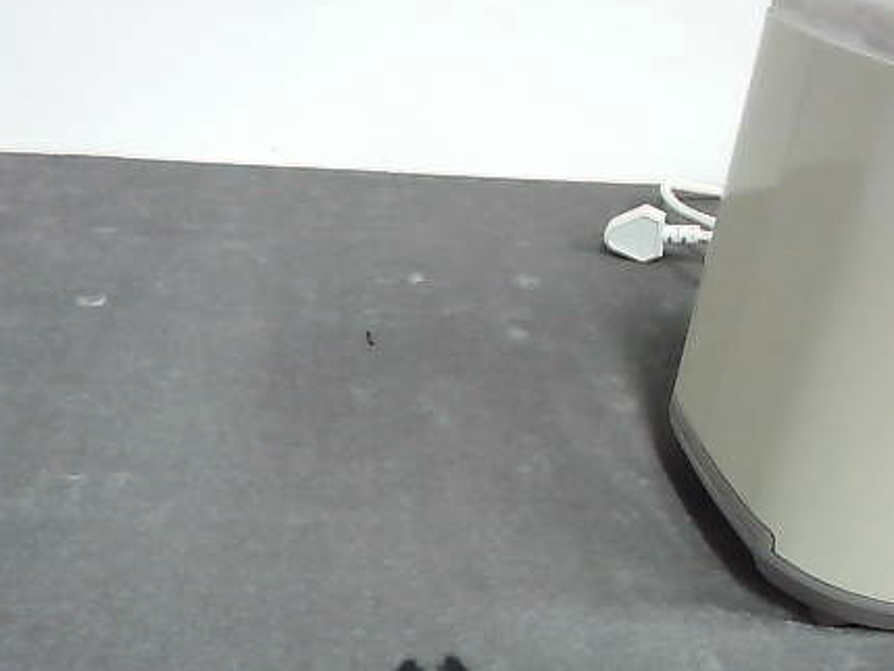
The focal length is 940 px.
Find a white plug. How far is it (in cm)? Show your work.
Pixel: (640, 236)
Opposite edges: (647, 204), (663, 253)
Size in pixels = sqrt((663 - 647)**2 + (253 - 204)**2) = 52 px
True size ~ 3.2 cm
Distance = focal length * true size / size in pixels = 940 * 3.2 / 52 = 57.8 cm
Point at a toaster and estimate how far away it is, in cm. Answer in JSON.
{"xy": [878, 399], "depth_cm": 26.9}
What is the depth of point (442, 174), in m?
0.722
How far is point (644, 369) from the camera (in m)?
0.472
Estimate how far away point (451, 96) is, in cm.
69.1
